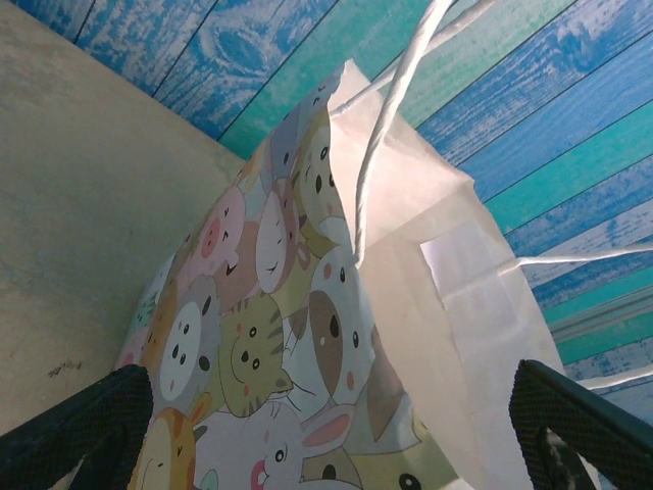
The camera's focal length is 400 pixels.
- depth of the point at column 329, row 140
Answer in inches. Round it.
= 6
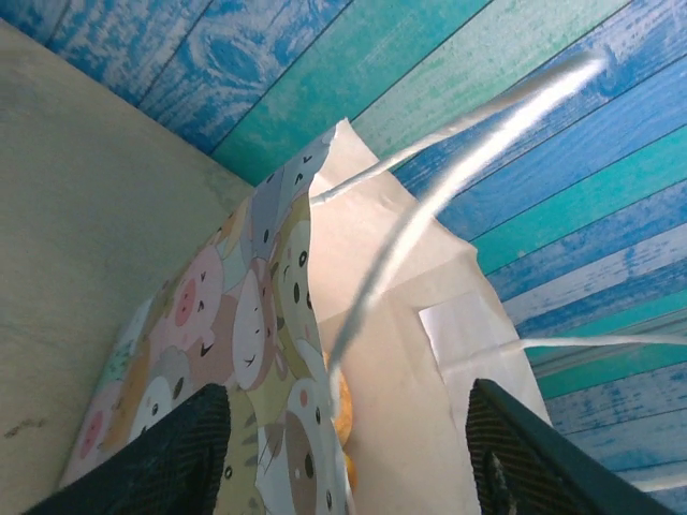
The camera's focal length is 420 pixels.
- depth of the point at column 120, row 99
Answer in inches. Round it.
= 18
